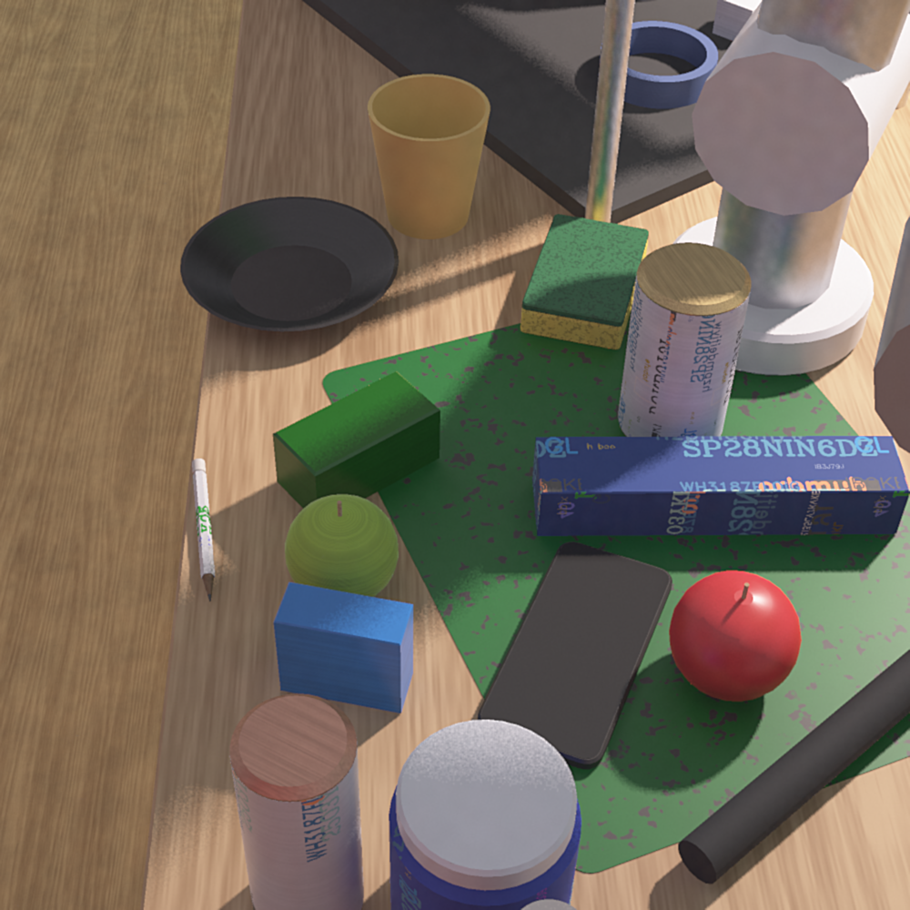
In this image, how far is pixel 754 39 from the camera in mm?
877

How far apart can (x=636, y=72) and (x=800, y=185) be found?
327 mm

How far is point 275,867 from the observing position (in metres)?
0.66

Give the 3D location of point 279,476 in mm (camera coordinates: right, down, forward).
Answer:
(-105, 13, 912)

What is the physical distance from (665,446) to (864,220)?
33.2cm

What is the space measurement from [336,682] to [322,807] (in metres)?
0.17

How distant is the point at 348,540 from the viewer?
0.82m

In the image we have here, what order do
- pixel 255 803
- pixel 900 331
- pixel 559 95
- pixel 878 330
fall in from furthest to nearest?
pixel 559 95 → pixel 878 330 → pixel 255 803 → pixel 900 331

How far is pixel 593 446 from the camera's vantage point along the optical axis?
89.6 centimetres

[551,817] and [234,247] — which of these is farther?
[234,247]

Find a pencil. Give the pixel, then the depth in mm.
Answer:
(203,525), 887 mm

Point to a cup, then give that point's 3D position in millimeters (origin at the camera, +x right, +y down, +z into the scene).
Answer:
(428, 166), at (-18, -197, 1041)

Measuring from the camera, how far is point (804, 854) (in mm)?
751

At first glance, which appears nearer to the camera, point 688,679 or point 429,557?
point 688,679

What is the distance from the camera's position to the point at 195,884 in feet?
2.40

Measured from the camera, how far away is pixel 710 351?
34.58 inches

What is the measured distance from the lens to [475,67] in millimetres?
1235

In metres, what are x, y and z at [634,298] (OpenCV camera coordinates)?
(0.105, -0.091, 0.889)

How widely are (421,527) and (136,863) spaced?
0.83 metres
